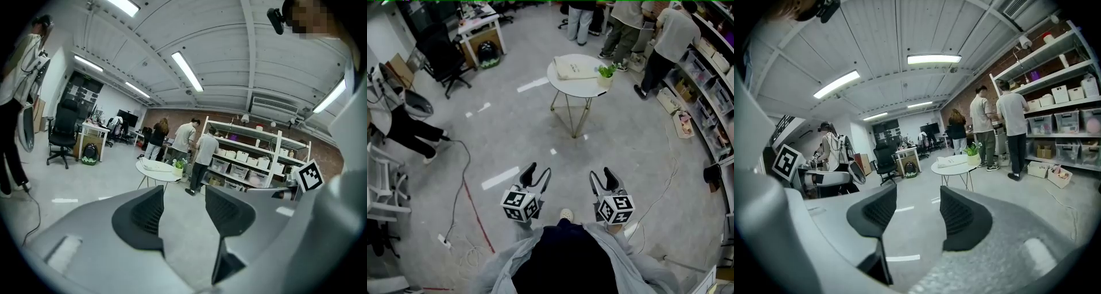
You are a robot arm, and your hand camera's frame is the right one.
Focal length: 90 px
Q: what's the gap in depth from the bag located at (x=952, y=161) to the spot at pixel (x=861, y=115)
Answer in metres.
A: 2.81 m
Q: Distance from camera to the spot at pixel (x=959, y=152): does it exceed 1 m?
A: yes
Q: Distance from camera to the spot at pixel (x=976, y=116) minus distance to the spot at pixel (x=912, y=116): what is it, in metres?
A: -3.26 m
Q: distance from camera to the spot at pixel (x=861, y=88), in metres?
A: 1.82 m
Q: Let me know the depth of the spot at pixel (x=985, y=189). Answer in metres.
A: 1.01 m
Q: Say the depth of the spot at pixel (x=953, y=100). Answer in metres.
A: 3.88 m
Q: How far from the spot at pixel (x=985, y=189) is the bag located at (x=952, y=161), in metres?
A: 0.84 m
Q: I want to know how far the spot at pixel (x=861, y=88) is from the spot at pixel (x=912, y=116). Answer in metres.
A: 3.10 m
